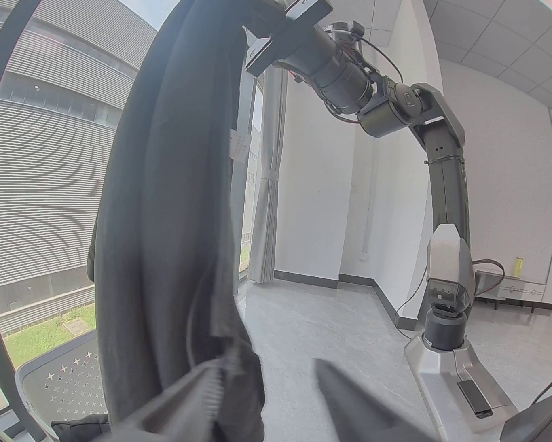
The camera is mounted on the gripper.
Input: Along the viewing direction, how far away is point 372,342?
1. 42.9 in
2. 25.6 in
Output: 1.
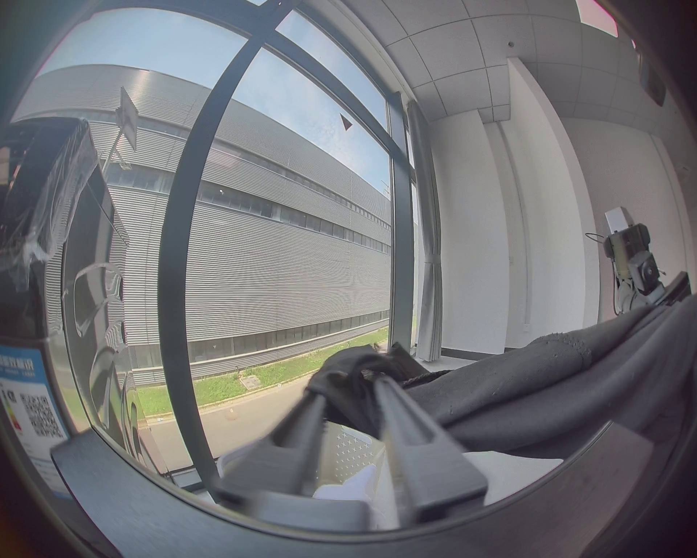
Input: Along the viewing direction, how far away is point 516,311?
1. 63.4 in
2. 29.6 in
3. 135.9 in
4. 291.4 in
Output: 1.
